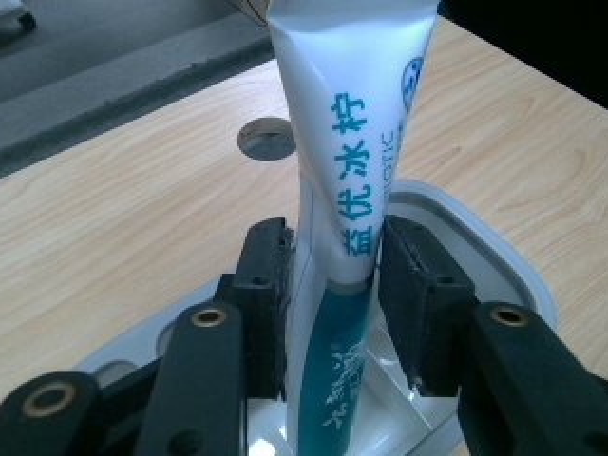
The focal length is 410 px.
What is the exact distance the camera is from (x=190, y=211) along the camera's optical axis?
0.936 ft

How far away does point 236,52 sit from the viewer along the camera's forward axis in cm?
140.9

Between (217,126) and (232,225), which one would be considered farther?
(217,126)

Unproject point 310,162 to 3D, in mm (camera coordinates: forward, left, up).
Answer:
(81, -1, 13)

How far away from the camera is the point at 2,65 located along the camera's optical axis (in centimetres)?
134.5

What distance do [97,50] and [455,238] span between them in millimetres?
1596

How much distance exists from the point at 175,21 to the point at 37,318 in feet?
5.05

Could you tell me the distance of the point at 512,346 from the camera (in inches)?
2.48

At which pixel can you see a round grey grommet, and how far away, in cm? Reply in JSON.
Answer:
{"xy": [266, 139], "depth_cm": 32.9}

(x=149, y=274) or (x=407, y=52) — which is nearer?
(x=407, y=52)

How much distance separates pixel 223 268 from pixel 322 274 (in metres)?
0.18

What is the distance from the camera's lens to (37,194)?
29.1cm

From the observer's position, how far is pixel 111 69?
1.34 m

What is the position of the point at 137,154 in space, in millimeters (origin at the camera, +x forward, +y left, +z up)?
(314, 128, 56)

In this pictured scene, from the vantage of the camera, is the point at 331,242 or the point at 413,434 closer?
the point at 331,242

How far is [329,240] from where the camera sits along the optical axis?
0.09 metres

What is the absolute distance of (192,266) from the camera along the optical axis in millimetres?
261
